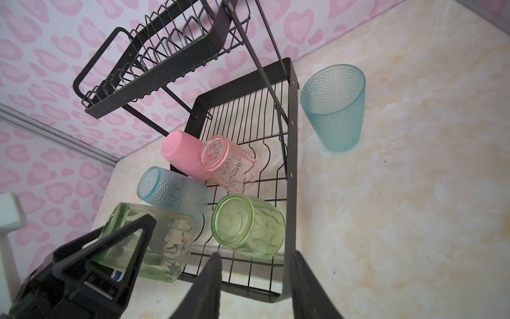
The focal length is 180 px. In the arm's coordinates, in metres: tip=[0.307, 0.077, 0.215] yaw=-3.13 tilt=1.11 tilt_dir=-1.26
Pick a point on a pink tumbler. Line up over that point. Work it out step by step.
Pink tumbler: at (181, 147)
Spot straight below the gripper: (327, 273)
Gap right in the image ≈ -0.201 m
Gap up in the image ≈ 0.194 m
Image right, in the arm's axes = (cos(yaw), sin(yaw)) = (cos(-3.13), sin(-3.13)) = (-1.000, -0.012)
Image up, in the arm's axes = (-sin(yaw), cos(yaw)) = (0.012, -1.000)
Move = gap right × image right + gap up × image up = -0.201 × (-1.000, -0.012) + 0.194 × (0.012, -1.000) = (0.203, -0.192) m
New position = tip + move = (0.307, 0.077) + (0.203, -0.192) = (0.510, -0.115) m
Distance to move = √(0.203² + (-0.192)²) = 0.279 m
Lined up before the move (within 0.02 m)? 0.279 ≥ 0.02, so no
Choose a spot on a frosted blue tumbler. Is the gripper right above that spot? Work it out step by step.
Frosted blue tumbler: at (335, 126)
Spot straight below the gripper: (327, 273)
Gap right in the image ≈ 0.061 m
Gap up in the image ≈ 0.153 m
Image right, in the arm's axes = (cos(yaw), sin(yaw)) = (cos(-3.13), sin(-3.13)) = (-1.000, -0.012)
Image up, in the arm's axes = (-sin(yaw), cos(yaw)) = (0.012, -1.000)
Move = gap right × image right + gap up × image up = 0.061 × (-1.000, -0.012) + 0.153 × (0.012, -1.000) = (-0.059, -0.154) m
New position = tip + move = (0.307, 0.077) + (-0.059, -0.154) = (0.248, -0.077) m
Distance to move = √((-0.059)² + (-0.154)²) = 0.165 m
Lined up (within 0.02 m)? 0.165 ≥ 0.02, so no
